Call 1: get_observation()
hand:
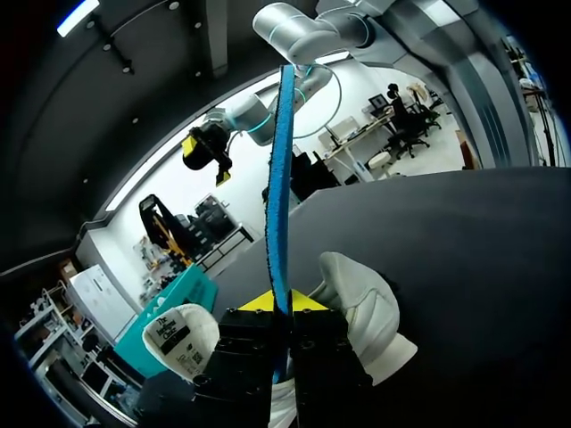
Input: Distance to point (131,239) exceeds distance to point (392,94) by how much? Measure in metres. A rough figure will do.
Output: Relative to the camera, point (131,239) is deeper than point (392,94) by 0.5 meters.
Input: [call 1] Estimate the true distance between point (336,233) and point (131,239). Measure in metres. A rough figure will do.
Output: The estimated distance from point (131,239) to point (336,233) is 3.8 meters.
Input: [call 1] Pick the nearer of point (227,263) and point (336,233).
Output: In the depth comparison of point (227,263) and point (336,233), the closer one is point (336,233).
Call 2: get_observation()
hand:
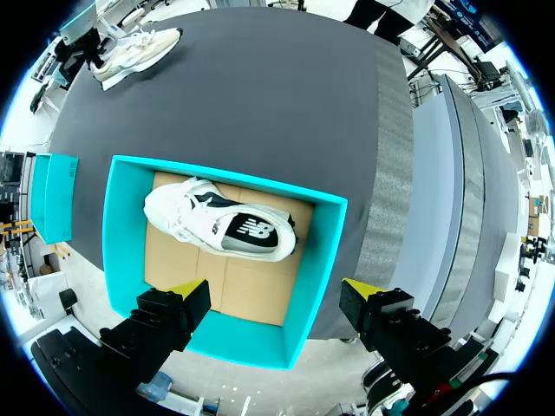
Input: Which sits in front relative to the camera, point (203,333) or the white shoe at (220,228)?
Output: Of point (203,333) and the white shoe at (220,228), the camera is closer to the white shoe at (220,228).
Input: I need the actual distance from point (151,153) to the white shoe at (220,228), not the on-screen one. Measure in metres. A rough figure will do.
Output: The actual distance between point (151,153) and the white shoe at (220,228) is close to 0.3 meters.
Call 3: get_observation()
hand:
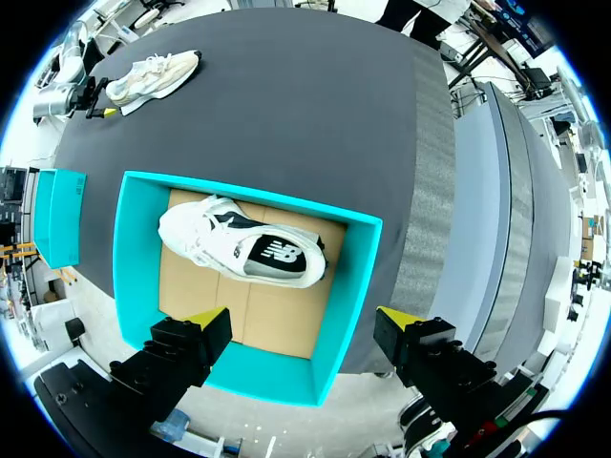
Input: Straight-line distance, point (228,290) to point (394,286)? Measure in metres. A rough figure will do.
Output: A string stretched from point (228,290) to point (394,286) would measure 0.3 meters.
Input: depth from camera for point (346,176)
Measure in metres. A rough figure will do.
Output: The camera depth at point (346,176) is 0.4 meters.
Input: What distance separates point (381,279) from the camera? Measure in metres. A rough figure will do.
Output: Along the camera's viewing axis, point (381,279) is 0.4 meters out.
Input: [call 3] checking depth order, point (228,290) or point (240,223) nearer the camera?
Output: Of point (228,290) and point (240,223), the shallower in depth is point (240,223).
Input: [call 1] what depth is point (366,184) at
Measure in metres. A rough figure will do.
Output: The camera is separated from point (366,184) by 0.6 meters.
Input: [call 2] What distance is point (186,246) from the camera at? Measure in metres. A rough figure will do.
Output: Seen from the camera, point (186,246) lies at a depth of 0.3 meters.
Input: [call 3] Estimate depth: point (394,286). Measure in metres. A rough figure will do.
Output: Point (394,286) appears at a camera distance of 0.4 meters.
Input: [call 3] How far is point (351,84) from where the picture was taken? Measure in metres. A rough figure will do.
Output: The picture puts point (351,84) at a depth of 0.3 meters.
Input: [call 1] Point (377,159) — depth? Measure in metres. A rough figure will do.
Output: Looking through the camera, point (377,159) is about 2.1 meters away.
